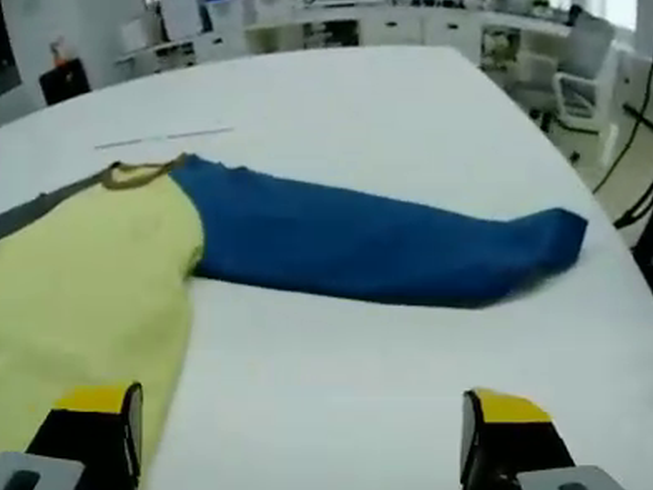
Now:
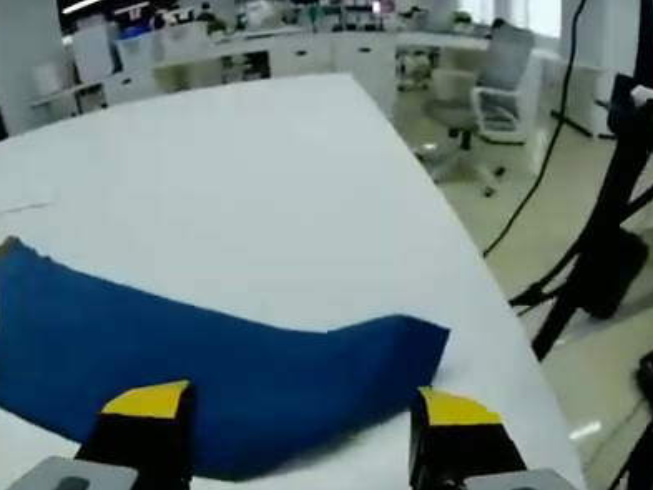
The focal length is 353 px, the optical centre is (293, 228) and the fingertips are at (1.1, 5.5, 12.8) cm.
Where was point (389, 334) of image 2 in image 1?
[553, 221]
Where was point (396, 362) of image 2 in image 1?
[559, 240]
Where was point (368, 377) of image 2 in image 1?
[546, 244]
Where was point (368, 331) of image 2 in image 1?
[537, 219]
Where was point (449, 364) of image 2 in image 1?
[588, 246]
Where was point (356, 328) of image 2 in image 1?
[528, 217]
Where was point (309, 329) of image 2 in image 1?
[495, 219]
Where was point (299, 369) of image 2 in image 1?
[498, 241]
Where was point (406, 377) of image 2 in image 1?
[564, 251]
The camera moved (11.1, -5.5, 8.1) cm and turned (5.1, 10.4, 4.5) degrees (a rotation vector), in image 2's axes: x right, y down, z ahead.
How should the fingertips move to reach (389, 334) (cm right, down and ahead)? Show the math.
In image 1: (553, 221)
Lens distortion: too large to triangulate
Depth ~ 17.3 cm
Right of the camera ~ 5.0 cm
Down from the camera ~ 5.5 cm
From the fingertips = (right, down, depth) - fingertips = (5.0, 5.5, 17.3) - (1.1, 5.5, 12.8) = (3.9, 0.0, 4.5) cm
Between the fingers? no
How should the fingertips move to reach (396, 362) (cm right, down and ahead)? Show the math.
In image 1: (559, 240)
Lens distortion: too large to triangulate
Depth ~ 16.2 cm
Right of the camera ~ 5.1 cm
Down from the camera ~ 6.7 cm
From the fingertips = (right, down, depth) - fingertips = (5.1, 6.7, 16.2) - (1.1, 5.5, 12.8) = (4.0, 1.2, 3.4) cm
Between the fingers? no
